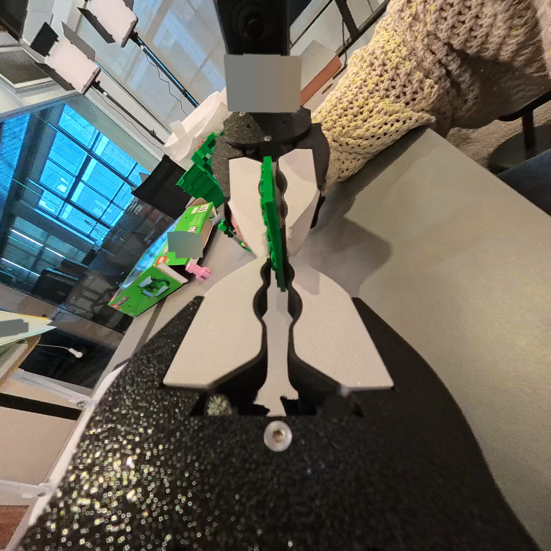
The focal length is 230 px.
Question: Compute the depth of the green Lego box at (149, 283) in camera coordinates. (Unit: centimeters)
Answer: 52.4 cm

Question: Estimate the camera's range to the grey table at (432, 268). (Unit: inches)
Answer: 6.2 in

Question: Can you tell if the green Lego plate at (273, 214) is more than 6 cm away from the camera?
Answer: yes

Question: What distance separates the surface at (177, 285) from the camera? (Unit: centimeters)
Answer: 51.5 cm

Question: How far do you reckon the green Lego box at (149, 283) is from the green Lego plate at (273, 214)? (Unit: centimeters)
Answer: 51.7 cm

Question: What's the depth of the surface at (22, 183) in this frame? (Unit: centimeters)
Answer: 393.2 cm

